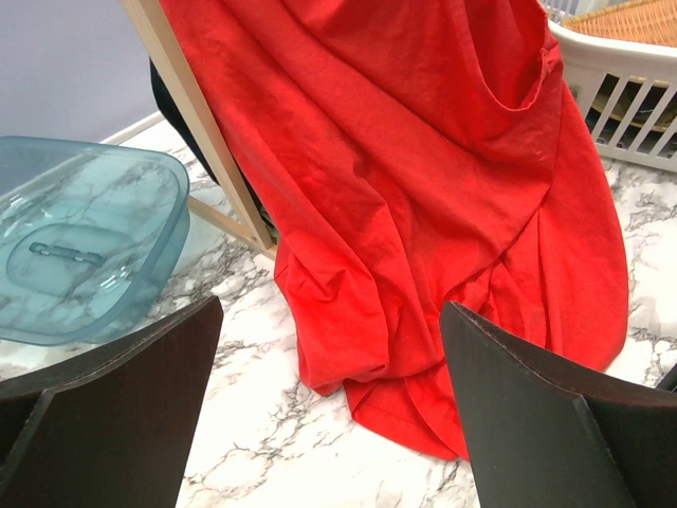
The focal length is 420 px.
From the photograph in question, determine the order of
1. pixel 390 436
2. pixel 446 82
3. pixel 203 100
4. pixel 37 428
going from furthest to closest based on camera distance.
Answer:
1. pixel 390 436
2. pixel 446 82
3. pixel 203 100
4. pixel 37 428

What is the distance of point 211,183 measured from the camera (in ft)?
1.892

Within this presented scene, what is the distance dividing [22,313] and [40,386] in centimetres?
53.1

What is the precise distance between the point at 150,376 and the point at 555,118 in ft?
1.311

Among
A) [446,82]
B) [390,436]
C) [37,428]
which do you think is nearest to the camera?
[37,428]

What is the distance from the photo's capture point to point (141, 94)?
65.0 cm

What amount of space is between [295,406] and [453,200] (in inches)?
9.79

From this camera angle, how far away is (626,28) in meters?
0.539

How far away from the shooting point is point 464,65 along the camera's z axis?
13.13 inches

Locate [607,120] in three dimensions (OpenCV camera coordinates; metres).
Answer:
(0.312, -0.163, 0.479)

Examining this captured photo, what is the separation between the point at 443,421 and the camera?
36.7 centimetres

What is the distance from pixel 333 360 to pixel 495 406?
273 millimetres

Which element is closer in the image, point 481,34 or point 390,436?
point 481,34

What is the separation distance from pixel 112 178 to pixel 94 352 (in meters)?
0.593

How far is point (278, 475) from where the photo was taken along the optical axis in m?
0.372

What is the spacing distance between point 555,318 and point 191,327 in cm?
35.7

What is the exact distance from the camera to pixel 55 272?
0.519 m

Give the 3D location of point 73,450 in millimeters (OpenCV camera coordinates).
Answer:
(-48, 34, 73)

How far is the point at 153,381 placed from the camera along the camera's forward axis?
0.102 m

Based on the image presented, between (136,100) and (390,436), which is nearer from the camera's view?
(390,436)

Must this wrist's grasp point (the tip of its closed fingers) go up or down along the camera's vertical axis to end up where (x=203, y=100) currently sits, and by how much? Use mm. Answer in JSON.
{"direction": "up", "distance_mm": 139}

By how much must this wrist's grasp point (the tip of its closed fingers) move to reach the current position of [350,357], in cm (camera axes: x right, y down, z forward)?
(1.4, 6.5, 20.7)

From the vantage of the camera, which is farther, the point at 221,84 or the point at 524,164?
the point at 524,164

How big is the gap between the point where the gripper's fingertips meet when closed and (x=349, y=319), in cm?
23.7

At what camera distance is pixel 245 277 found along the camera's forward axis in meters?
0.487

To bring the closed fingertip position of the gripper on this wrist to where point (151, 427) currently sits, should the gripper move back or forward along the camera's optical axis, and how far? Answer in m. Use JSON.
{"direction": "back", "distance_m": 0.048}

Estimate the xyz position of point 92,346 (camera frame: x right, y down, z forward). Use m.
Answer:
(-0.279, 0.098, 0.460)
